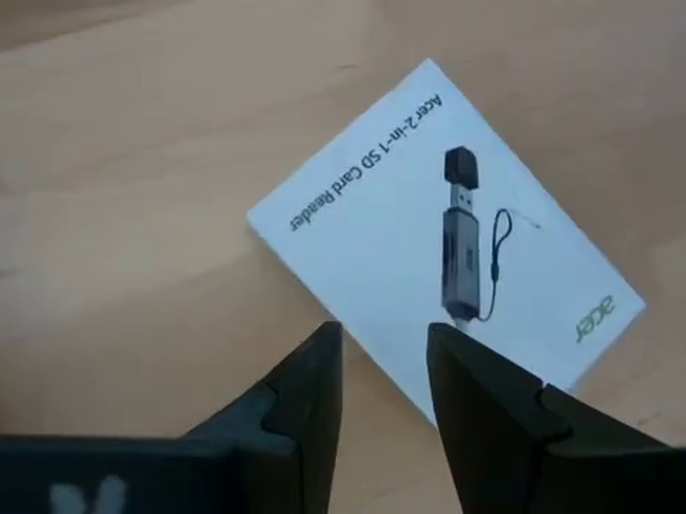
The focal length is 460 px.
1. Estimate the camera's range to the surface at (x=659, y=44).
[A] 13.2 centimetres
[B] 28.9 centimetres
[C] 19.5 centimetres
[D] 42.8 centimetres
C
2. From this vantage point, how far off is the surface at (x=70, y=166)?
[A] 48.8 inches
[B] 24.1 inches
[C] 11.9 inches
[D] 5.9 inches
D
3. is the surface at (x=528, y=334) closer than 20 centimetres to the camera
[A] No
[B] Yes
B
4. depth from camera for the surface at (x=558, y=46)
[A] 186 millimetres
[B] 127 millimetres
A
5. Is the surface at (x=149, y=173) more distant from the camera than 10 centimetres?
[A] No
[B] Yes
B
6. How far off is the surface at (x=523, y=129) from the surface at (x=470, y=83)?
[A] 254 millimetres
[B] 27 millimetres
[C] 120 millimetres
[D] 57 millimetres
B
